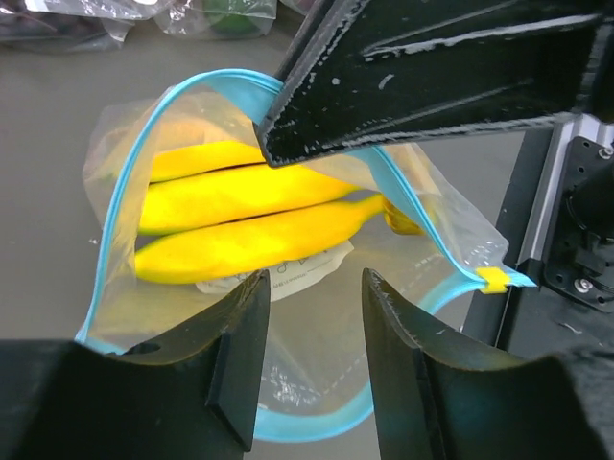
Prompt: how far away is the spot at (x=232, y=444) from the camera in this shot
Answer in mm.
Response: Approx. 87 millimeters.

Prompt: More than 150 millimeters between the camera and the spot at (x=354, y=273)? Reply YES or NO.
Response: YES.

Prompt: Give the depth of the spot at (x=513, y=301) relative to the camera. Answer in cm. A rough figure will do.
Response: Approx. 34 centimeters.

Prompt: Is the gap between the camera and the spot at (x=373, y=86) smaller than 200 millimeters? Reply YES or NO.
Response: YES.

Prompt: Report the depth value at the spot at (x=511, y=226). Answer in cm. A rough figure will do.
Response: Approx. 37 centimeters.

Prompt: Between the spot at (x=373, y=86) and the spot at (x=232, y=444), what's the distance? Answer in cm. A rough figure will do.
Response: Approx. 9 centimeters.

